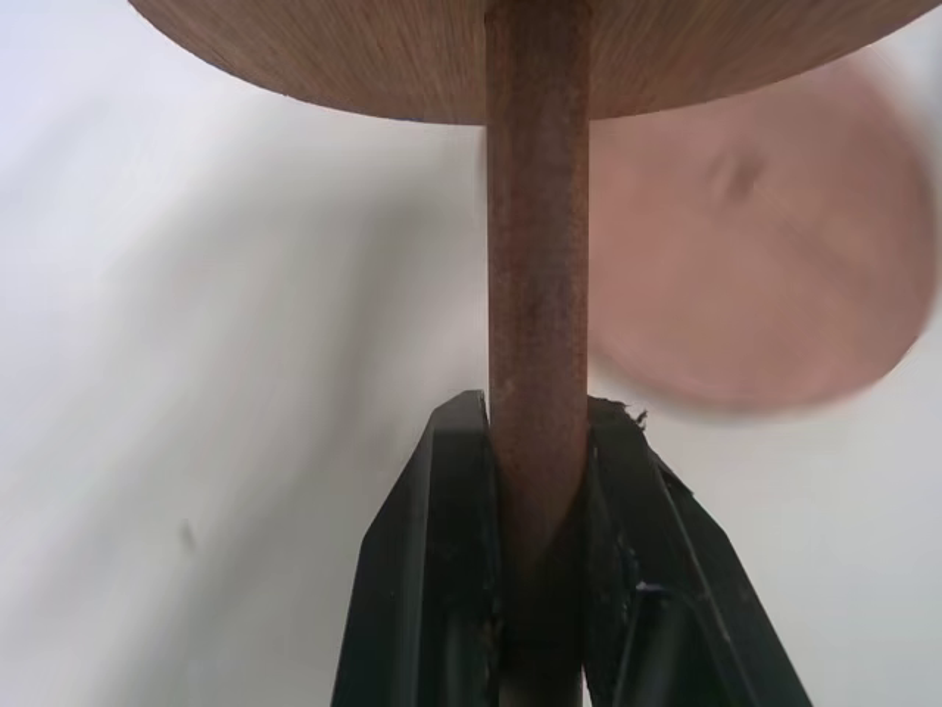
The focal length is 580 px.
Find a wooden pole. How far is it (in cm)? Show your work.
Pixel: (537, 37)
Opposite edges: (490, 353), (585, 353)
Apparent size = 585 − 490 = 95 px
True size ≈ 1.2 cm
Depth = focal length × true size ÷ apparent size = 580 × 1.2 ÷ 95 = 7.3 cm
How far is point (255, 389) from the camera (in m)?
0.160
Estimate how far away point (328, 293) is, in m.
0.169
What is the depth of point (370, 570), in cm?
6.1
